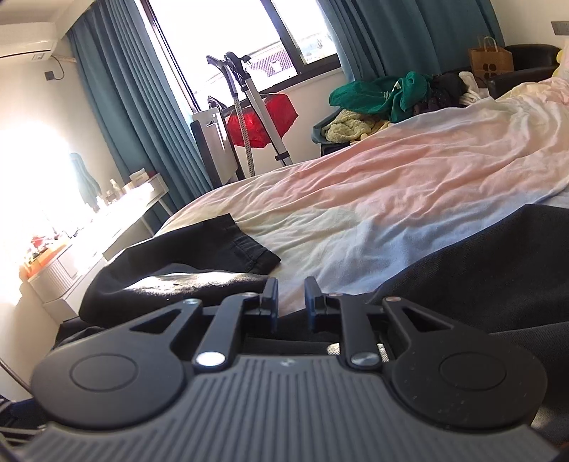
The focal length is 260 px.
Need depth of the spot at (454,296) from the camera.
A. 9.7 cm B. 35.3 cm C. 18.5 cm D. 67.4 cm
C

